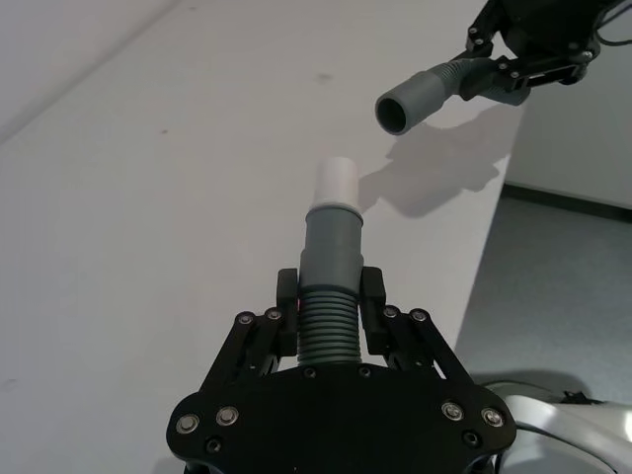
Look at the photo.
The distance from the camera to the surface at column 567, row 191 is 112.4 centimetres.
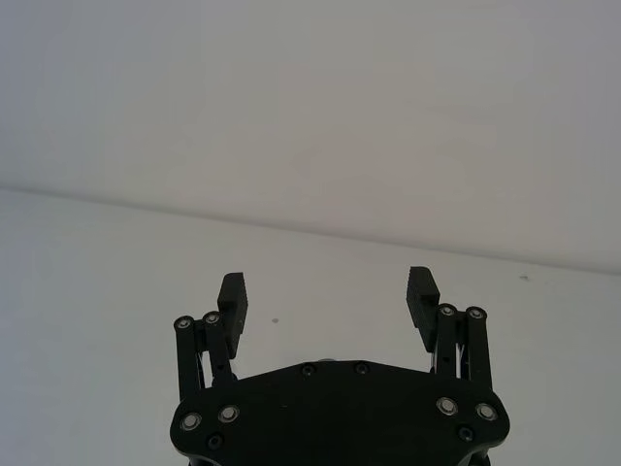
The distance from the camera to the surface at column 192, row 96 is 45.3 centimetres.
